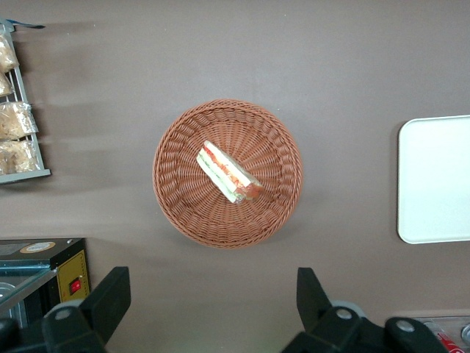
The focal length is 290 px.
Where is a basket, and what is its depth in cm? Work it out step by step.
Position in the image: (176, 200)
Opposite edges: (153, 173), (302, 173)
Size in pixels = 302 - 153 = 149 px
Physical size ≈ 29.2 cm
Depth = focal length * physical size / size in pixels = 290 * 29.2 / 149 = 56.8 cm
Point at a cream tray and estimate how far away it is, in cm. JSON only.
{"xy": [437, 180], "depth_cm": 59.6}
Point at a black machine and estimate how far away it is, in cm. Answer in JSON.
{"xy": [44, 268], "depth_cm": 51.9}
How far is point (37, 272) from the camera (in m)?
0.516
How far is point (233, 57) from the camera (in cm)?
57.5
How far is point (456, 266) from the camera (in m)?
0.624
